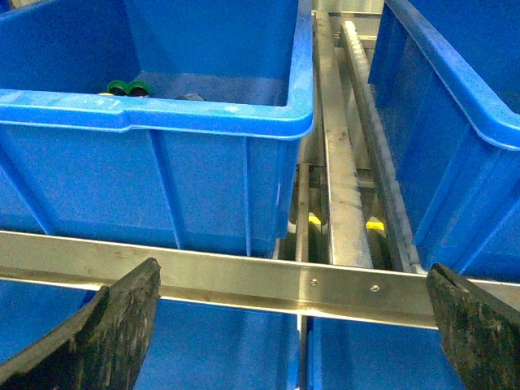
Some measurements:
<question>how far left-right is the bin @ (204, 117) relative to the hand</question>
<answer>4.3 cm left to line up with the bin @ (204, 117).</answer>
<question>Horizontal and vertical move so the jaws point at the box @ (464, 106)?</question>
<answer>Shift 13.5 cm right and 1.3 cm up.</answer>
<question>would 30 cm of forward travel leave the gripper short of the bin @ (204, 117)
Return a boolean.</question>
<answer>False</answer>
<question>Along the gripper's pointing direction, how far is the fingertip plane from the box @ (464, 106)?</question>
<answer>Around 15.0 cm forward.</answer>
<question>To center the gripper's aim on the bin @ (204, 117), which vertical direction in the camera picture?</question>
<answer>Up, in its own frame.</answer>
